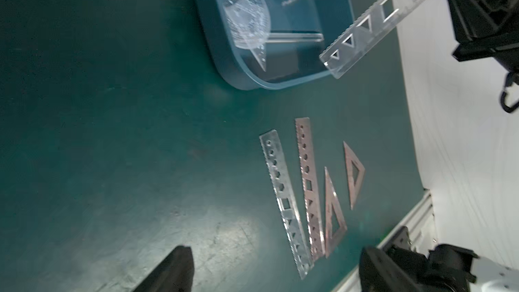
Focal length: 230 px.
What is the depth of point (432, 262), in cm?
42.7
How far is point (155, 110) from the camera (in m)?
0.231
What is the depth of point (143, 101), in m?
0.225
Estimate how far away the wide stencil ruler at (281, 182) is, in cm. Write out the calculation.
Physical size ~ 20.7 cm
Endpoints: (267, 132), (307, 273)
Size in the image = sqrt((307 - 267)**2 + (273 - 132)**2) = 147 px
Depth = focal length * physical size / size in the image = 230 * 20.7 / 147 = 32.4 cm
